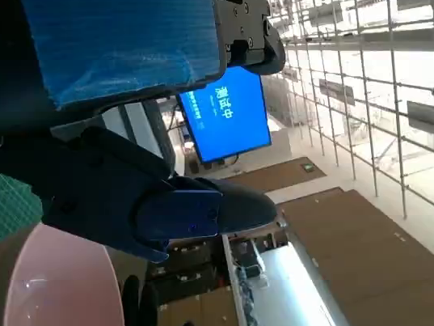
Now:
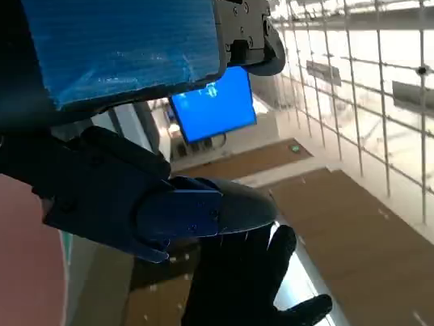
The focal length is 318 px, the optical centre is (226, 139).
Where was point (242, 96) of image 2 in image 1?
[256, 115]
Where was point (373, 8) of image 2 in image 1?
[387, 29]
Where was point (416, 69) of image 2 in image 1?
[432, 90]
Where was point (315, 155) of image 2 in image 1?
[328, 175]
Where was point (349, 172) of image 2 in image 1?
[363, 192]
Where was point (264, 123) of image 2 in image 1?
[277, 141]
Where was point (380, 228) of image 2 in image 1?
[396, 251]
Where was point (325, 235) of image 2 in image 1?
[339, 257]
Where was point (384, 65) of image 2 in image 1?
[398, 85]
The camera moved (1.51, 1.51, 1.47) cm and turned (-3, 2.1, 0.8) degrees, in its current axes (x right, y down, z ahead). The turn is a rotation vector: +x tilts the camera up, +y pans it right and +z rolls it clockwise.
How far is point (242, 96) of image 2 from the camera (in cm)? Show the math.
Match in image 1: (256, 115)
Lens distortion: small
With the camera's turn undone = (256, 115) rotated by (3, -2.1, -0.8) degrees = (244, 98)
Disparity in x = 244 - 242 = 2 px, too small to triangulate
Depth by eye ≈ 141.4 cm
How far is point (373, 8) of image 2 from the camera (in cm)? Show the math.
Match in image 1: (387, 29)
Lens distortion: small
With the camera's turn undone = (387, 29) rotated by (3, -2.1, -0.8) degrees = (374, 10)
Disparity in y = 10 - 8 = 2 px, too small to triangulate
Depth by eye ≈ 308.4 cm
